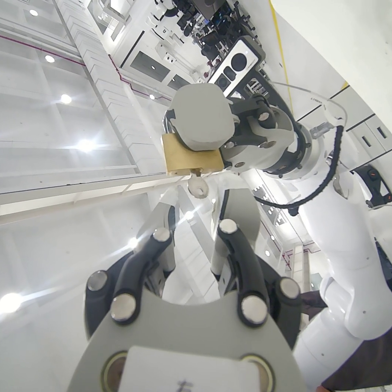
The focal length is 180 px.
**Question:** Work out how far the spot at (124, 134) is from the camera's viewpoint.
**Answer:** Depth: 148.2 inches.

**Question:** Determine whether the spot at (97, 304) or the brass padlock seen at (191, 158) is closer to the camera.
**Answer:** The spot at (97, 304), it seems.

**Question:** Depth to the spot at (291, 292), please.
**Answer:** Maybe 3.1 inches.

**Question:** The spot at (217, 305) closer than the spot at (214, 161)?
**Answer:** Yep.

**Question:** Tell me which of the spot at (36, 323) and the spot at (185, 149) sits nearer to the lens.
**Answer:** The spot at (185, 149), it seems.

